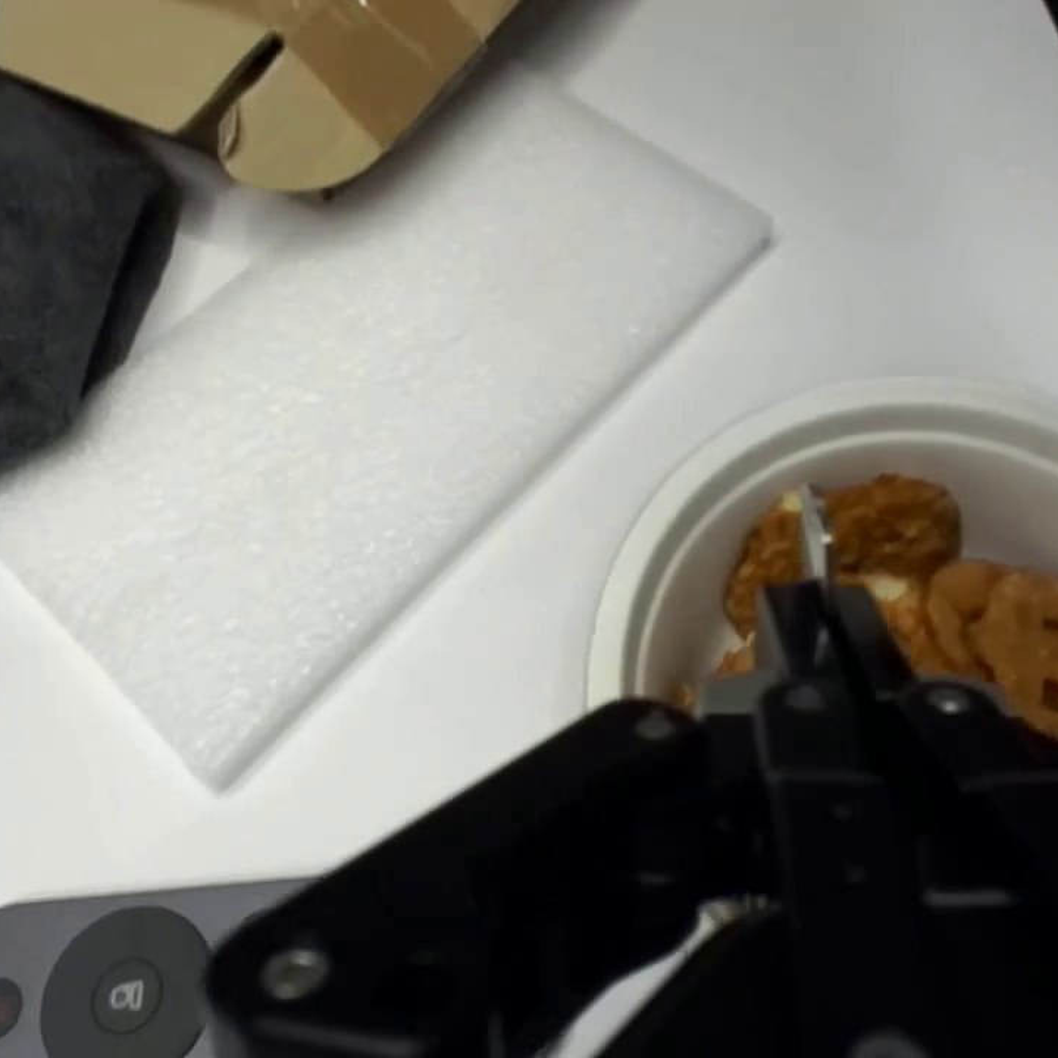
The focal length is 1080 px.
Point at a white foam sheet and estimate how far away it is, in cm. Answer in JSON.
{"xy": [398, 396], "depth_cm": 31.7}
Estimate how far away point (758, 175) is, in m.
0.367
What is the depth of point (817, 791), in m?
0.102
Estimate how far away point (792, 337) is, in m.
0.337
